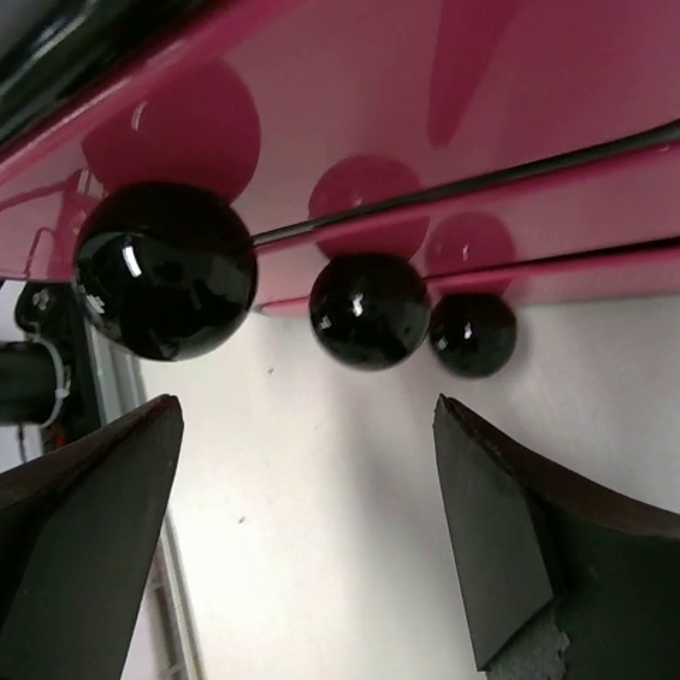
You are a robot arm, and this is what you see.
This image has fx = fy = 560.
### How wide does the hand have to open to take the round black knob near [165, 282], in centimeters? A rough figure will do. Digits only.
3

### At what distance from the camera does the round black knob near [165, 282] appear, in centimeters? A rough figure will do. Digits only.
8

